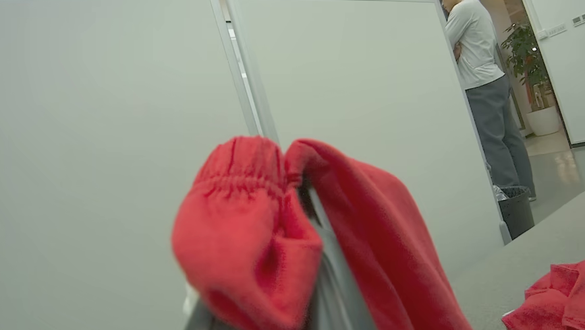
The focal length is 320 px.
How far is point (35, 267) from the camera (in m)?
0.607
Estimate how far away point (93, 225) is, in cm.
66.6
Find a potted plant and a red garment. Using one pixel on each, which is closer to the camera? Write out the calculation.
Potted plant: at (526, 63), depth ≈ 370.0 cm
Red garment: at (245, 235), depth ≈ 6.9 cm
Depths: 6.9 < 370.0
Closer: red garment
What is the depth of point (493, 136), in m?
2.058
